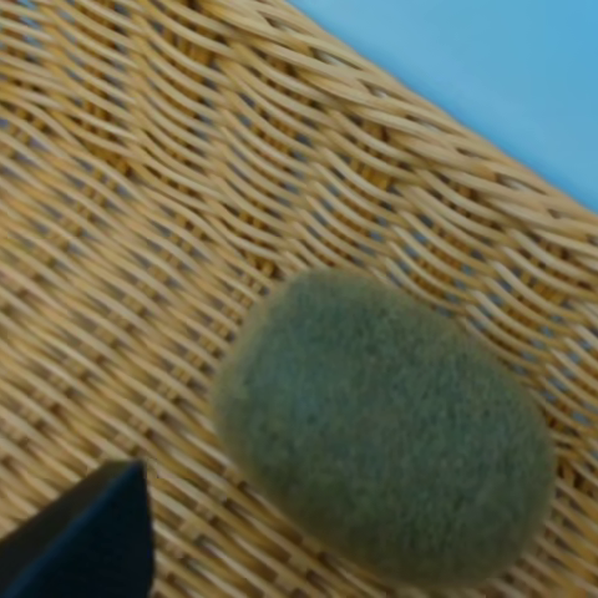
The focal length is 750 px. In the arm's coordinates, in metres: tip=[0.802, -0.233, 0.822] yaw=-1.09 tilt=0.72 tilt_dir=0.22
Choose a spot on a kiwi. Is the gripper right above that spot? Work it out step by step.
Kiwi: at (386, 424)
Spot straight below the gripper: (376, 504)
Offset right in the picture ≈ 0.003 m
Offset up in the picture ≈ 0.016 m
Picture right, in the arm's axes = (cos(yaw), sin(yaw)) = (cos(-1.09), sin(-1.09)) = (0.462, -0.887)
Picture up, in the arm's axes = (-sin(yaw), cos(yaw)) = (0.887, 0.462)
Move = offset right × picture right + offset up × picture up = 0.003 × (0.462, -0.887) + 0.016 × (0.887, 0.462) = (0.016, 0.005) m
New position = tip + move = (0.802, -0.233) + (0.016, 0.005) = (0.818, -0.228) m
Distance to move = √(0.016² + 0.005²) = 0.017 m
Lined up (within 0.02 m)? 0.017 < 0.02, so yes
